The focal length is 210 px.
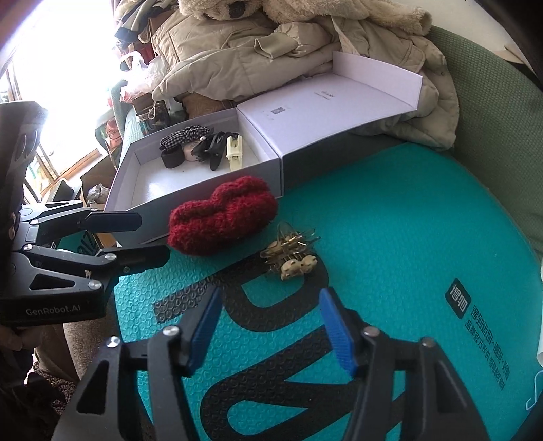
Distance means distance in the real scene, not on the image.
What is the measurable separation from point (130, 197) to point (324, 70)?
447 mm

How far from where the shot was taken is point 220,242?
7.13 inches

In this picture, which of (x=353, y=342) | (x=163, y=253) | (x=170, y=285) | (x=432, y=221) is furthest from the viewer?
(x=432, y=221)

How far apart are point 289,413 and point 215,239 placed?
0.161m

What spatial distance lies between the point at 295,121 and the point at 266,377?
0.941 ft

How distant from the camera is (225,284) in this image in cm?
19.3

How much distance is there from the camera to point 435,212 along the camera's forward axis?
225mm

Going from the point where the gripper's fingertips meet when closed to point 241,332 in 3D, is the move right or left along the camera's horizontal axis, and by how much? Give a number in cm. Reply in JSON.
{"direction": "left", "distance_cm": 2.6}

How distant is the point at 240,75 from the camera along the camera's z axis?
0.991 ft

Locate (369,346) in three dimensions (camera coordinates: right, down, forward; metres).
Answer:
(0.039, 0.044, 0.067)

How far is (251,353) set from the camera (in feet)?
0.504

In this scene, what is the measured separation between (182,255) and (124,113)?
1.037 meters

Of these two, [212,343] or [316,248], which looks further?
[316,248]

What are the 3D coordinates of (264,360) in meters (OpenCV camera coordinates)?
(-0.005, 0.104, 0.150)

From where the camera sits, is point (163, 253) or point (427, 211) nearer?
point (163, 253)

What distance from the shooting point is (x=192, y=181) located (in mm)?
292

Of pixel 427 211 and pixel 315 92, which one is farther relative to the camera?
pixel 315 92

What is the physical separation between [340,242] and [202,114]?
0.406 meters

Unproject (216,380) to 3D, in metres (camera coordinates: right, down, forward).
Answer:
(-0.045, 0.122, 0.139)

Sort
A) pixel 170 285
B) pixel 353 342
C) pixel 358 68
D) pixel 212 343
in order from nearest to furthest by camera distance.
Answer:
pixel 353 342, pixel 212 343, pixel 170 285, pixel 358 68

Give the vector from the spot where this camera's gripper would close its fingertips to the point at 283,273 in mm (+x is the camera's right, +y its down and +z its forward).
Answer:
(11, -2, 51)

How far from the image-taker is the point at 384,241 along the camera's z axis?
20.7 cm

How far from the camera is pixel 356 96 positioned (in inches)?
9.84

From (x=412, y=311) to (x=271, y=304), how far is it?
0.457 feet

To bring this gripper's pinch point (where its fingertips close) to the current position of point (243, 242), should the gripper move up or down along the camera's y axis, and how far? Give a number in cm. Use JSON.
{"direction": "up", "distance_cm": 2.8}

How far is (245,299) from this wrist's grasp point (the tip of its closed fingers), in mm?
64

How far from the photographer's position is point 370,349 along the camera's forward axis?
6.5cm
